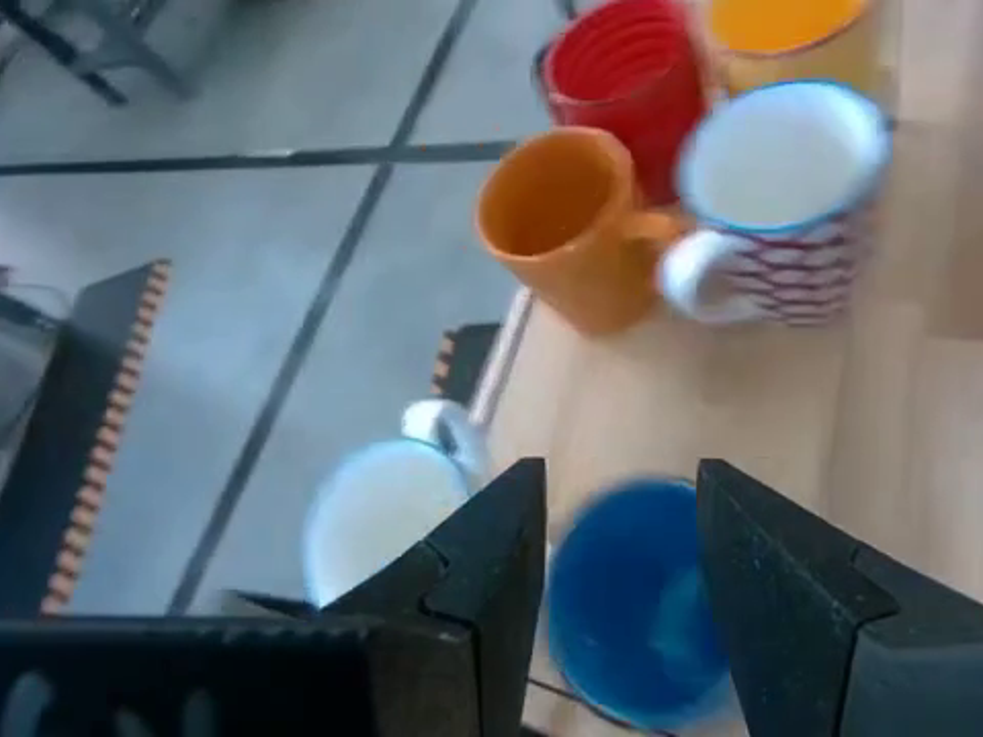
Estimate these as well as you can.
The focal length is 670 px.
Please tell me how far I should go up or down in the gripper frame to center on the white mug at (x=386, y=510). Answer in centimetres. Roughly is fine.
down: 10

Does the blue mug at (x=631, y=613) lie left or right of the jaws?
right

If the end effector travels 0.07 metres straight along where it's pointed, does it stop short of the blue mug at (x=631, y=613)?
Yes.

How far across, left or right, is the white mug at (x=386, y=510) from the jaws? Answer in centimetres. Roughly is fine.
left: 9

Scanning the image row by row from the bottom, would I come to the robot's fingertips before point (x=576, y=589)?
No.

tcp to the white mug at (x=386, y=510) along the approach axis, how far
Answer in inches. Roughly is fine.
6

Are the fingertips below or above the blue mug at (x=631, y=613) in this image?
Above.

